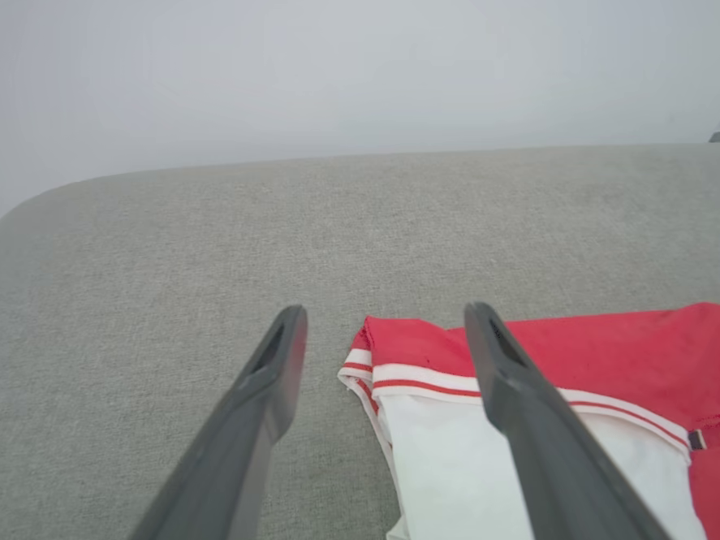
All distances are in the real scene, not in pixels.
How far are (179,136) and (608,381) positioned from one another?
1.803 feet

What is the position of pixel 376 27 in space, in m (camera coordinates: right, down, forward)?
(0.020, -0.290, 0.462)

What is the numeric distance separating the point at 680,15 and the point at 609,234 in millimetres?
423

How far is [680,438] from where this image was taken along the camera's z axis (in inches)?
8.14

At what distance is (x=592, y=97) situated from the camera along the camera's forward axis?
1.852 feet

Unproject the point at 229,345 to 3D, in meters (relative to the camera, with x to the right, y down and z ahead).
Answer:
(-0.085, 0.049, 0.273)

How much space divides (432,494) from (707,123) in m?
0.797

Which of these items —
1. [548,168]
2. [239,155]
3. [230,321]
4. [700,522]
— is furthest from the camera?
[239,155]

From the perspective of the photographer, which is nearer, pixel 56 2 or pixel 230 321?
pixel 230 321

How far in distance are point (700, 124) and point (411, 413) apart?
766mm

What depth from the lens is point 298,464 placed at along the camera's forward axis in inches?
8.77

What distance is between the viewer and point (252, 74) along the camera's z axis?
1.603ft

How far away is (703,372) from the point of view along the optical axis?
225mm

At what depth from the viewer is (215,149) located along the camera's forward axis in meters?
0.555

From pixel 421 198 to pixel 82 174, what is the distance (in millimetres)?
478

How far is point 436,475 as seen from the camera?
197 millimetres

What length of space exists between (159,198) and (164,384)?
0.209m

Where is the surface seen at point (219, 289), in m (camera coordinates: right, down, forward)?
(-0.103, 0.014, 0.305)

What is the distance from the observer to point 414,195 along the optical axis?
0.370 m

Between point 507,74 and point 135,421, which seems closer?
point 135,421

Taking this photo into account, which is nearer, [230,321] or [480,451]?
[480,451]

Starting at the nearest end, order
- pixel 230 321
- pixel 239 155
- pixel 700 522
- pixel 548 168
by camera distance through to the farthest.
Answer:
1. pixel 700 522
2. pixel 230 321
3. pixel 548 168
4. pixel 239 155

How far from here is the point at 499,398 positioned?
77 millimetres
